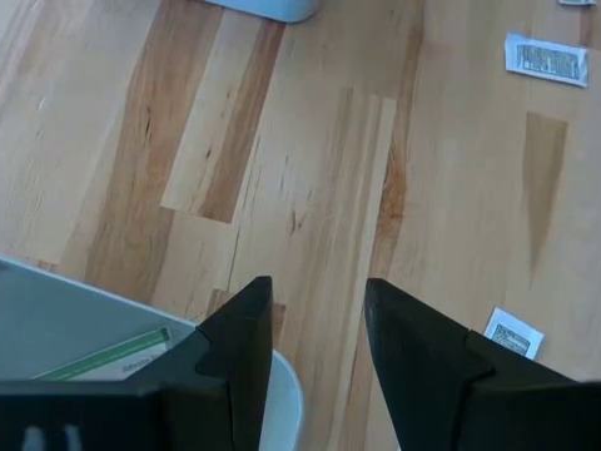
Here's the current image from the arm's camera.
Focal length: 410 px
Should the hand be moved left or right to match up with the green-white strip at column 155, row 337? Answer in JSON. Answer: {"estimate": "left"}
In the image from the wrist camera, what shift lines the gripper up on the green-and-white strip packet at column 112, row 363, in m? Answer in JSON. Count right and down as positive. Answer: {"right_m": -0.106, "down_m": 0.087}
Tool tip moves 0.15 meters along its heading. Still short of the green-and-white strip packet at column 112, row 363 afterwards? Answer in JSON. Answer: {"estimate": false}
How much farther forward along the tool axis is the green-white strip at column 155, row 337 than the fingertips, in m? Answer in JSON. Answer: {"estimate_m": 0.091}
